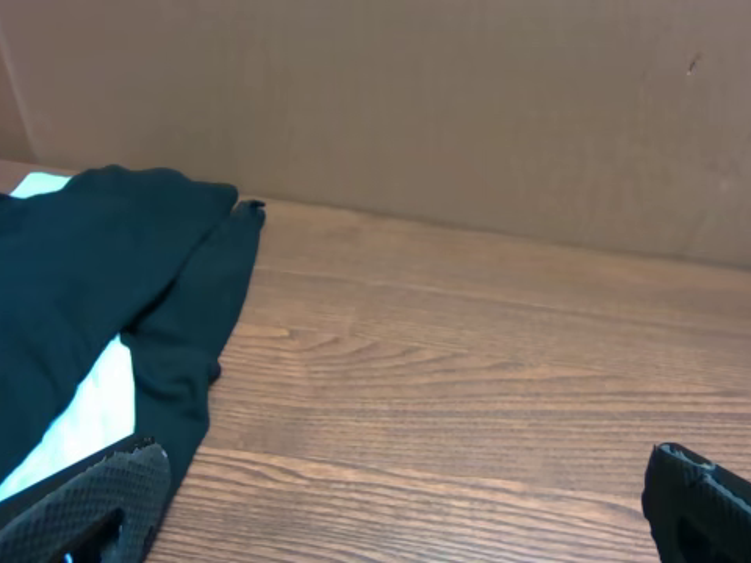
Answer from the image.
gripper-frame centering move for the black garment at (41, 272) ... 10.2 inches to the left, then 3.0 inches down
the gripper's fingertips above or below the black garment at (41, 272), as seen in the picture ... below
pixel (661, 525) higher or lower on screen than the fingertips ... lower
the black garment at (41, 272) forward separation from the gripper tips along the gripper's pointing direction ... 9.8 inches
